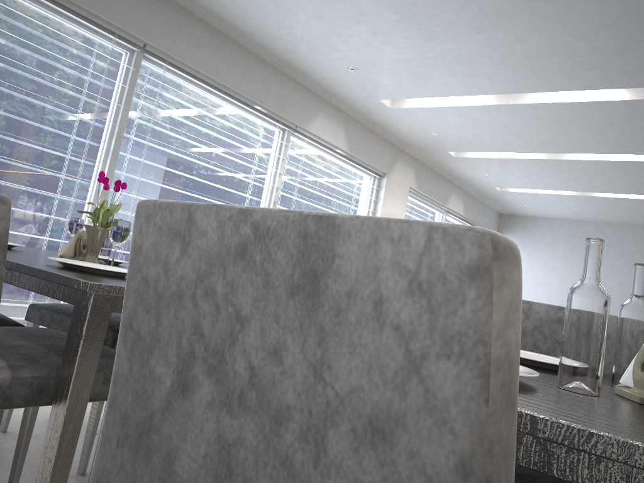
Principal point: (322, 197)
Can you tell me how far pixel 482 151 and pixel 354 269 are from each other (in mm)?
6337

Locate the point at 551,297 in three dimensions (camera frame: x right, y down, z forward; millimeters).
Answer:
(3875, 1676, 9374)

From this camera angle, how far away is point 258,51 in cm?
469

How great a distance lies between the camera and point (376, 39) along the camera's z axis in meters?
4.07

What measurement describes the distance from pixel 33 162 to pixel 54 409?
9.31ft

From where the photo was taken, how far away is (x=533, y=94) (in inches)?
186

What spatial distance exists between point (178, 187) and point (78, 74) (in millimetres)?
1133

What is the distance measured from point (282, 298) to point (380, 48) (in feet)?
13.2

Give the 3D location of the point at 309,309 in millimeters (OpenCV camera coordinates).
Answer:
(-8, 76, 379)

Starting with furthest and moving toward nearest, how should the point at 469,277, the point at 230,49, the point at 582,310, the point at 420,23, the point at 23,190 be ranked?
1. the point at 230,49
2. the point at 420,23
3. the point at 23,190
4. the point at 582,310
5. the point at 469,277

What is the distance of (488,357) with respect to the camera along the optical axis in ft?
0.98

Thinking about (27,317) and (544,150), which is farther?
(544,150)

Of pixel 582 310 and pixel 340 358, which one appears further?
pixel 582 310

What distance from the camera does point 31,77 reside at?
343cm

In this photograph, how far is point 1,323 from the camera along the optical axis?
149cm

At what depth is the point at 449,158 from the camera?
6965mm

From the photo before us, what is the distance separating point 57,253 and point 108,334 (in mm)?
460

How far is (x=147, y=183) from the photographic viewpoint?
4.17 m

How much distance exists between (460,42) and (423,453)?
387 cm

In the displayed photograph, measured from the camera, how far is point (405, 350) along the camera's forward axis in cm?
33

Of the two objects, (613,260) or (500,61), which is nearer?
(500,61)

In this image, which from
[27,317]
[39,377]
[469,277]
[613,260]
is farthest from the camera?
[613,260]

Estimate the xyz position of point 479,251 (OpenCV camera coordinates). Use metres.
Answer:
(0.09, 0.03, 0.30)
